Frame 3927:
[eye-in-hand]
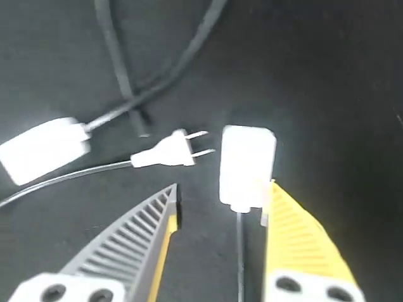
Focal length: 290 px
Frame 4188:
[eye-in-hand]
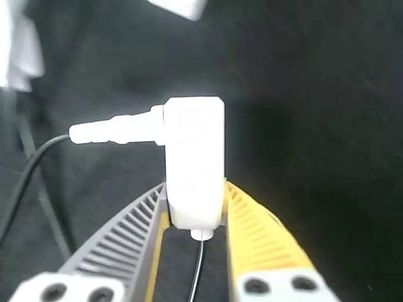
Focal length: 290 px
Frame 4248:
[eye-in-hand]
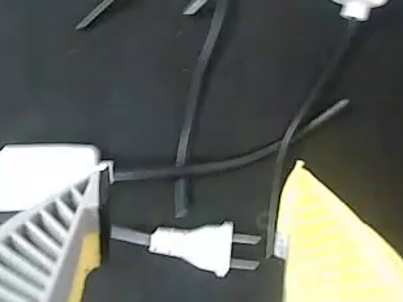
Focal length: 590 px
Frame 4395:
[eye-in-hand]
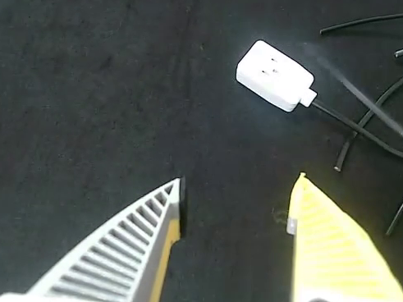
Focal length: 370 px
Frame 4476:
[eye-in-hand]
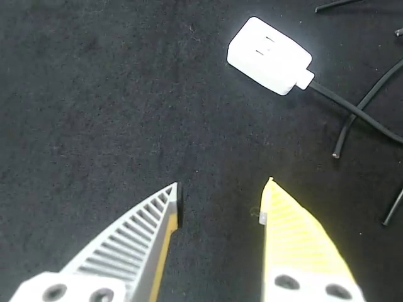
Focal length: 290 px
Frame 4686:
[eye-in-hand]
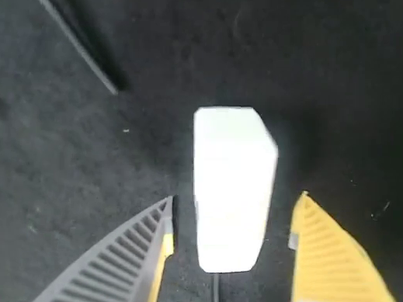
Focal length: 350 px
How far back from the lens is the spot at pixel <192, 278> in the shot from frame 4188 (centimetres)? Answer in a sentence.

The spot at pixel <192, 278> in the shot from frame 4188 sits 14.9 cm from the camera.

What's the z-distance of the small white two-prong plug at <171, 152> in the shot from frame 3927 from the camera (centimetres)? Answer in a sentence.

In camera coordinates, the small white two-prong plug at <171, 152> in the shot from frame 3927 has a depth of 18.6 cm.

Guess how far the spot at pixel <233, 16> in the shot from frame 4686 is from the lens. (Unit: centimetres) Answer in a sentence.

Looking through the camera, the spot at pixel <233, 16> in the shot from frame 4686 is about 11.3 cm away.

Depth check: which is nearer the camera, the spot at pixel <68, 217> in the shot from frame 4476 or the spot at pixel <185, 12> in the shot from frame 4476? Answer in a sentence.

For the spot at pixel <68, 217> in the shot from frame 4476 versus the spot at pixel <185, 12> in the shot from frame 4476, closer to the camera is the spot at pixel <68, 217> in the shot from frame 4476.

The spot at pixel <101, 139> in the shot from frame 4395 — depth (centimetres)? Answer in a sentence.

The photo places the spot at pixel <101, 139> in the shot from frame 4395 at a depth of 26.3 cm.

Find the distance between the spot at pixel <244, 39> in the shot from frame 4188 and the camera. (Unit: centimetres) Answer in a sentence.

Relative to the camera, the spot at pixel <244, 39> in the shot from frame 4188 sits at a depth of 14.2 cm.

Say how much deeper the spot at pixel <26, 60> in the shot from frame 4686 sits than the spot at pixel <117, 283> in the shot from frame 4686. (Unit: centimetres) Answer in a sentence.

The spot at pixel <26, 60> in the shot from frame 4686 is more remote from the camera than the spot at pixel <117, 283> in the shot from frame 4686 by 3.4 cm.

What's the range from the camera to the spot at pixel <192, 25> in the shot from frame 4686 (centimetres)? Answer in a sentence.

Seen from the camera, the spot at pixel <192, 25> in the shot from frame 4686 lies at a depth of 11.5 cm.

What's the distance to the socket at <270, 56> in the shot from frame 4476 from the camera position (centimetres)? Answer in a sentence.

From where the picture was taken, the socket at <270, 56> in the shot from frame 4476 is about 18.0 cm away.

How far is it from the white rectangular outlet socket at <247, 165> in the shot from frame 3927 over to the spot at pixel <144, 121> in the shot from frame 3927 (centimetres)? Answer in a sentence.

The estimated distance from the spot at pixel <144, 121> in the shot from frame 3927 to the white rectangular outlet socket at <247, 165> in the shot from frame 3927 is 7.6 cm.

